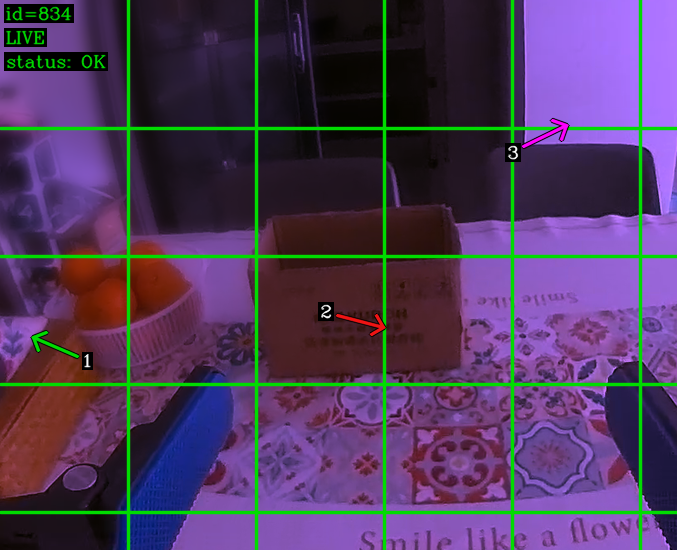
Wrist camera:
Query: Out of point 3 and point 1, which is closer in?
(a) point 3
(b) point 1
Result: b
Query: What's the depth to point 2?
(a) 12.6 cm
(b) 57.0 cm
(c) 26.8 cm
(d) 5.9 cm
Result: b
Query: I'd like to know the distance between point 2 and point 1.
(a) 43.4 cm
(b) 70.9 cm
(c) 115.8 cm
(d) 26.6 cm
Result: a
